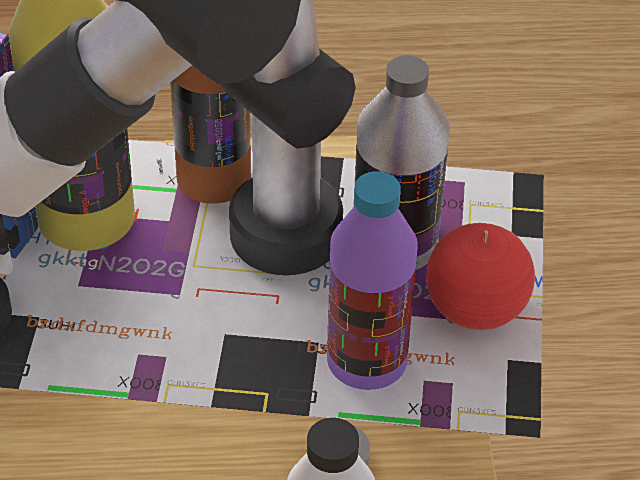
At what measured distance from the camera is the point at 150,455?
1116 mm

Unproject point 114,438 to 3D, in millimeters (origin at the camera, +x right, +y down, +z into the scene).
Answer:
(-142, 137, 1125)

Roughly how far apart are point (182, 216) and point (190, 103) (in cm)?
10.5

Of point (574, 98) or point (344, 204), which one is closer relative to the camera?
point (344, 204)

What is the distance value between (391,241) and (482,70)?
1686 millimetres

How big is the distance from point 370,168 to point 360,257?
0.393 ft

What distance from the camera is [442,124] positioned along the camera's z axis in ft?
3.804

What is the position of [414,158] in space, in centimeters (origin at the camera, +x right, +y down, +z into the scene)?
(6.7, -5.8, 114.9)

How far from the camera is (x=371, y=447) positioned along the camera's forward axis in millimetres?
1123

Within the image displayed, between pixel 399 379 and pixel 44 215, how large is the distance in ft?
0.982

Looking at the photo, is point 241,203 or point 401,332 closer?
point 401,332

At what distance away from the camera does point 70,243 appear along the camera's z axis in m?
1.241

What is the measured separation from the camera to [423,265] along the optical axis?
1.240 m

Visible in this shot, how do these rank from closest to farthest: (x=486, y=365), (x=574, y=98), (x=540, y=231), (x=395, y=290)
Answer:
(x=395, y=290), (x=486, y=365), (x=540, y=231), (x=574, y=98)

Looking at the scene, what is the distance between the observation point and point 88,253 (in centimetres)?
124.4

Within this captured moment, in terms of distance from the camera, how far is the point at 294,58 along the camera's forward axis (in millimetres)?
1095

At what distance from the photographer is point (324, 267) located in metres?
1.239

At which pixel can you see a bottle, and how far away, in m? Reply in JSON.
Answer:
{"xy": [408, 147], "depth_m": 1.146}
